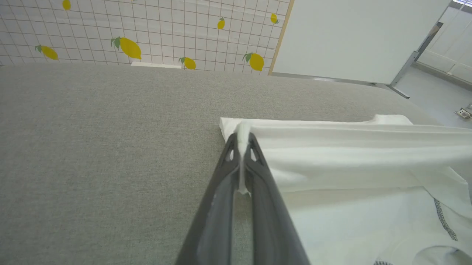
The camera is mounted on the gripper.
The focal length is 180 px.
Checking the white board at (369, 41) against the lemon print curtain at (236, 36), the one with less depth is the lemon print curtain.
